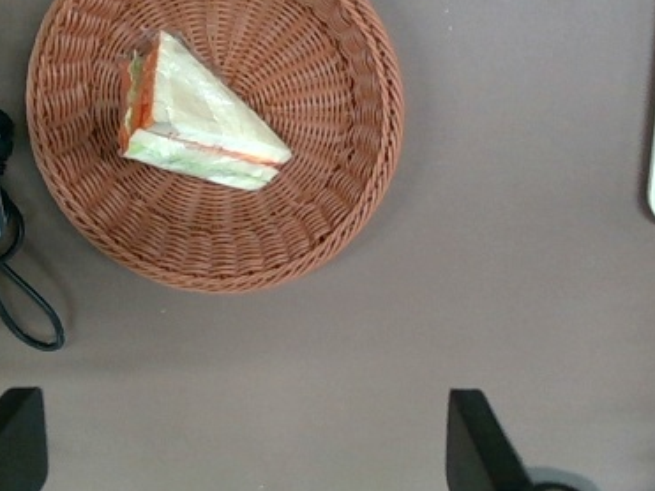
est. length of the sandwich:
13.2 cm
